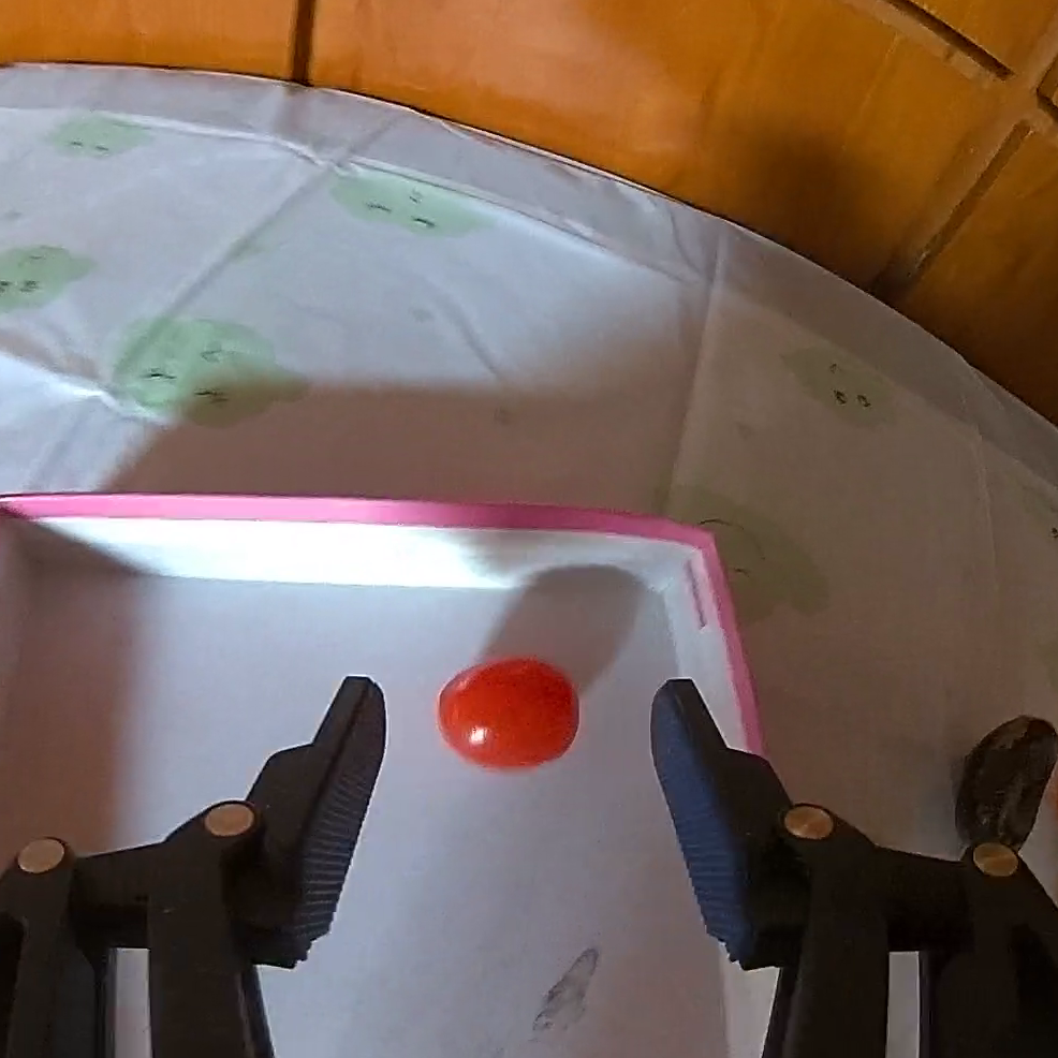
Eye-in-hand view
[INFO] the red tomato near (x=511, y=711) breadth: 3.1 centimeters
